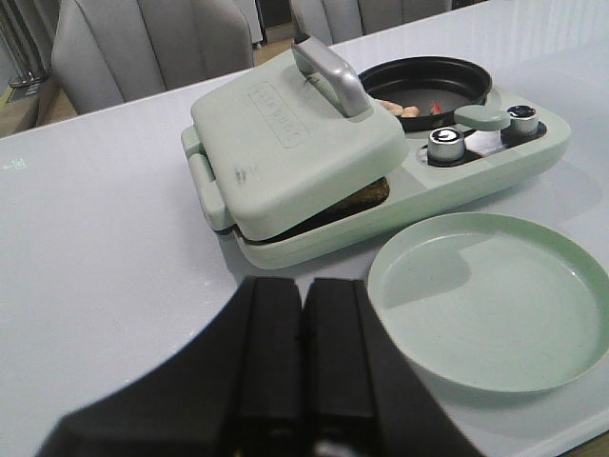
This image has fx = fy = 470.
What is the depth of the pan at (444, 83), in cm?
53.5
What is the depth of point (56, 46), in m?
1.132
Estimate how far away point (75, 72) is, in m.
1.143
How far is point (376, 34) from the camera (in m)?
0.950
